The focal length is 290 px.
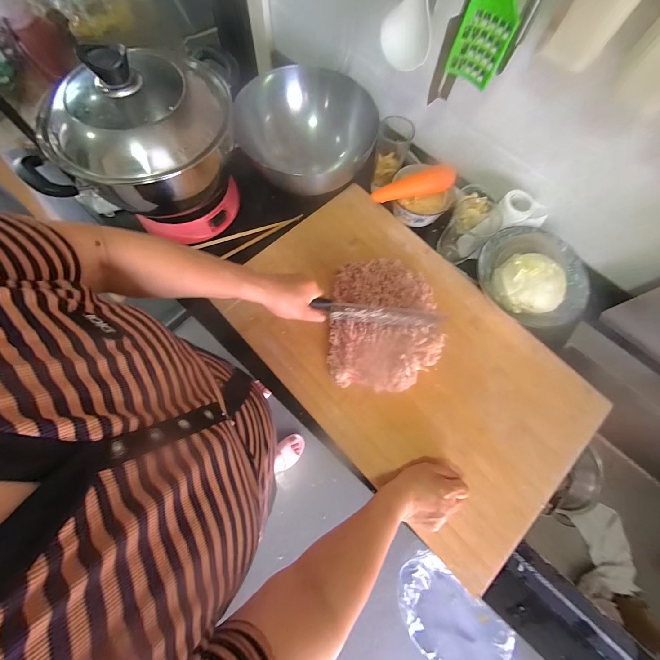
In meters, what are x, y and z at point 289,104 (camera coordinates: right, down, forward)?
(-0.079, -0.444, 0.567)

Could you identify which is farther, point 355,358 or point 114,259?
point 355,358

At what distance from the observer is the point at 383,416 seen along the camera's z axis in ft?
1.584

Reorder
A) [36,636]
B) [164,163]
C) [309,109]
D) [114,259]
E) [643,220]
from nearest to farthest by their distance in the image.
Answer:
1. [36,636]
2. [114,259]
3. [164,163]
4. [643,220]
5. [309,109]

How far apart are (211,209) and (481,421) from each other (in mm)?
606

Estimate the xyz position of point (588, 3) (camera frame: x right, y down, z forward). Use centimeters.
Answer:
(27.8, -35.1, 30.9)

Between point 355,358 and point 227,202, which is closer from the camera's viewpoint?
point 355,358

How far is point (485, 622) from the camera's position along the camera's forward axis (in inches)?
18.89

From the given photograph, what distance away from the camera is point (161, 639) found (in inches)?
6.15

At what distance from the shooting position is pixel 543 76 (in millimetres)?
415

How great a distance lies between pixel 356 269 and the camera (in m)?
0.543

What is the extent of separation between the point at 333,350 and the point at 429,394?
0.598 ft

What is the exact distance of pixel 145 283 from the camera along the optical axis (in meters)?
0.335

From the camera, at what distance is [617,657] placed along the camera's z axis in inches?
16.19

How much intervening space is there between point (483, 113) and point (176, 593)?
734 millimetres

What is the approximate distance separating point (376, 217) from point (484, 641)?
2.551 ft

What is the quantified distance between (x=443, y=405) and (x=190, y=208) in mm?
549

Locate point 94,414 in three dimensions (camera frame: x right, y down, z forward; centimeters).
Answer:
(-14.9, 5.3, 18.2)

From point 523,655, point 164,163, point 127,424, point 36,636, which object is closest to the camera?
point 36,636

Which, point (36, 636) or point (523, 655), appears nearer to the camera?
point (36, 636)

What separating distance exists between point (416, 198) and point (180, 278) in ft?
1.500

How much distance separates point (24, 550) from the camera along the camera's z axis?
128 millimetres

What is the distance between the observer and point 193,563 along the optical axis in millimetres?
191
